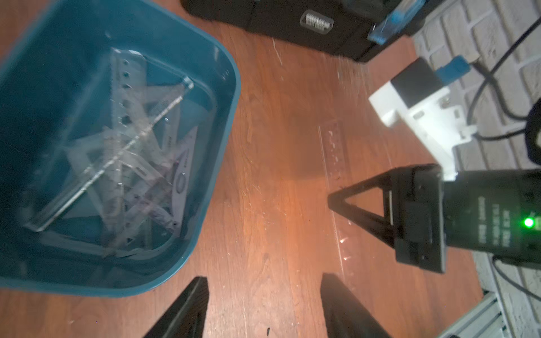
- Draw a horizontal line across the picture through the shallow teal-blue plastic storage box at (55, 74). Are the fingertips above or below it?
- Below.
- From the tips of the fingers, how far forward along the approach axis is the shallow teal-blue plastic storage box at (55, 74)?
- 0.127 m.
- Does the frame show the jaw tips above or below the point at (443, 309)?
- Above.
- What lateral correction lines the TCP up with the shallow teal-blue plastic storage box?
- 0.191 m left.
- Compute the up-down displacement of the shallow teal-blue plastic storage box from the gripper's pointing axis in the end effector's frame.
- 0.085 m up.
